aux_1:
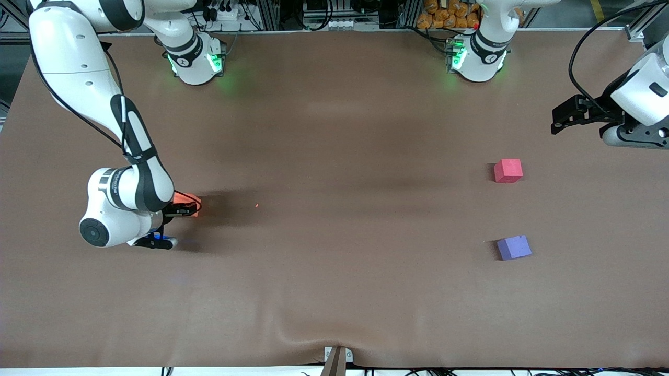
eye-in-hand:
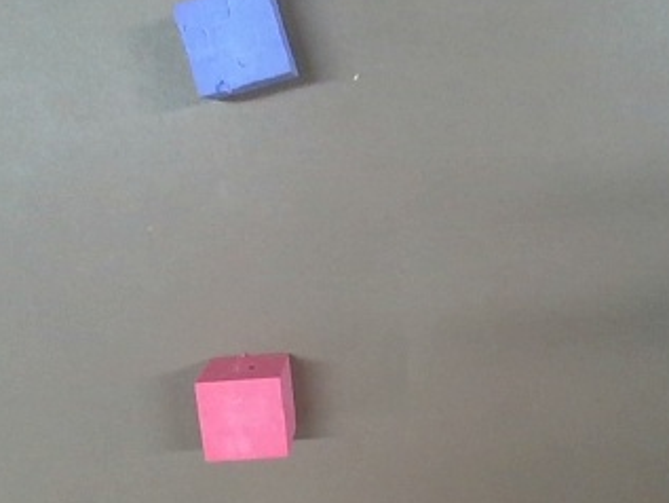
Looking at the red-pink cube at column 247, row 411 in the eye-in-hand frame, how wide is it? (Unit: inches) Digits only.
2.7

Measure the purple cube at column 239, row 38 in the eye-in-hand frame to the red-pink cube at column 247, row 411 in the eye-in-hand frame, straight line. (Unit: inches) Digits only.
9.7

